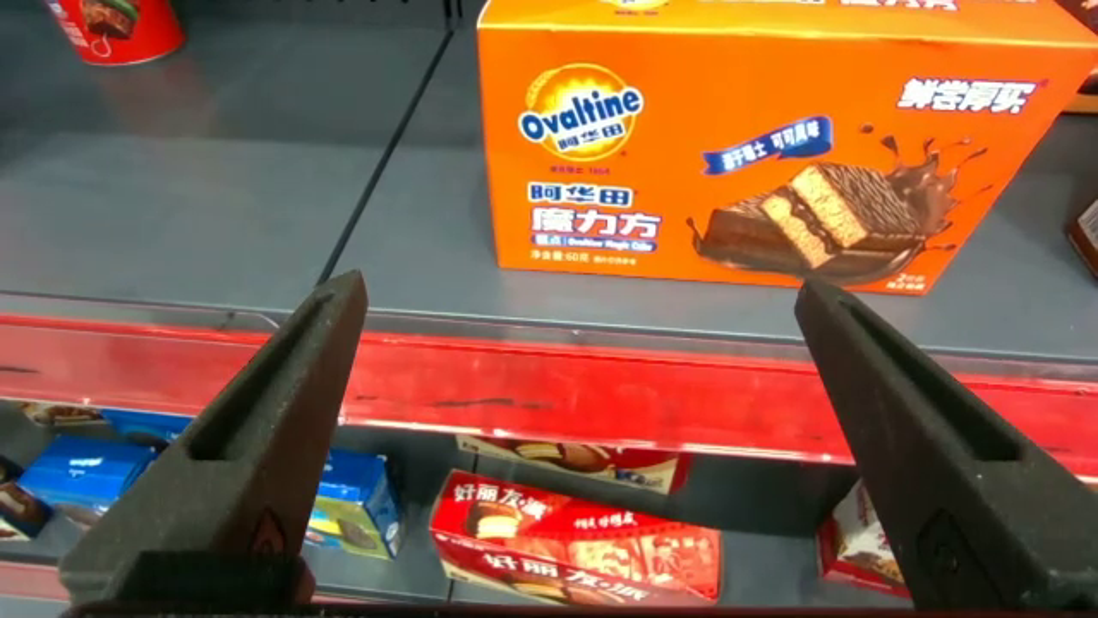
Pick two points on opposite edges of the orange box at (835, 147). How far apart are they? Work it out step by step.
Real span: about 17.5 cm
Endpoints: (484, 147), (1033, 147)
Apparent span = 1033 - 484 = 549 px
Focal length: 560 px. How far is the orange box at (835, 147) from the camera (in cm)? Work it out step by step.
Depth = focal length * real span / apparent span = 560 * 17.5 / 549 = 17.9 cm
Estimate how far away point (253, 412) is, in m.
0.082
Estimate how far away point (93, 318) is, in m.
0.231
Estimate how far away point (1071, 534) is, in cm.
6.5
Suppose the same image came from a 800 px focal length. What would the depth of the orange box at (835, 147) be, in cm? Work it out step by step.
Depth = focal length * real span / apparent span = 800 * 17.5 / 549 = 25.5 cm
